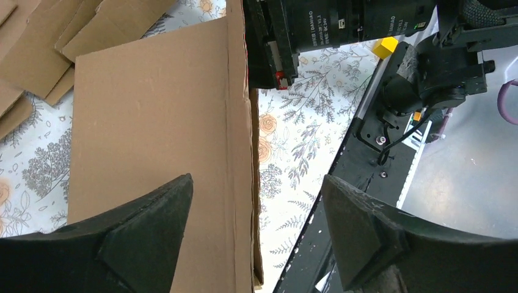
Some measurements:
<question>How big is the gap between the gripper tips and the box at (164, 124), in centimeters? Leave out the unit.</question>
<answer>12.3</answer>
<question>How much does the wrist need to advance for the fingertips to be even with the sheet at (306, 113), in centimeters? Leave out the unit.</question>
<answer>21.6</answer>
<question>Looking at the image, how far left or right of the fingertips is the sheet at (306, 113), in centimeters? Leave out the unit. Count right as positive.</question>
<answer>7.2</answer>
